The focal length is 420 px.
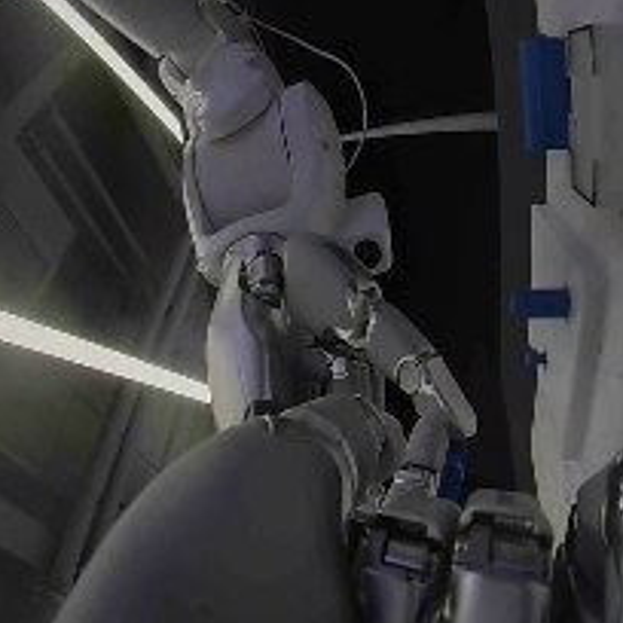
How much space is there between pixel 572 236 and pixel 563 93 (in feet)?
0.22

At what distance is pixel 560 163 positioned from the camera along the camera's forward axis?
0.807 feet

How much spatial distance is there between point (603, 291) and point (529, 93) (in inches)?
3.98

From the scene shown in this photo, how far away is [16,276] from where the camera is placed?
6.672 feet

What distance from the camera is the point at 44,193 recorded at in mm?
2162

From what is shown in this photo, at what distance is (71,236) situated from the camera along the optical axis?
2414mm

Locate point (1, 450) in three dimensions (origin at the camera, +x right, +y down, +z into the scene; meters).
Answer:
(-1.870, 0.557, 1.998)

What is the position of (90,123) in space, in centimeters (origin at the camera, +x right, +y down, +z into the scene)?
(-138.6, -104.3, 243.2)

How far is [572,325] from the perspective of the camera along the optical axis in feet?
0.64

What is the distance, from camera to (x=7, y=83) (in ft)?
6.10

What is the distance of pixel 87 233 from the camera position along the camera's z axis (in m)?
2.53

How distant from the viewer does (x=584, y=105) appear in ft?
0.51

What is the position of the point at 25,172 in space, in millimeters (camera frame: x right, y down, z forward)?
(-1575, -724, 2025)

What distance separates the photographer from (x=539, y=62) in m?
0.20
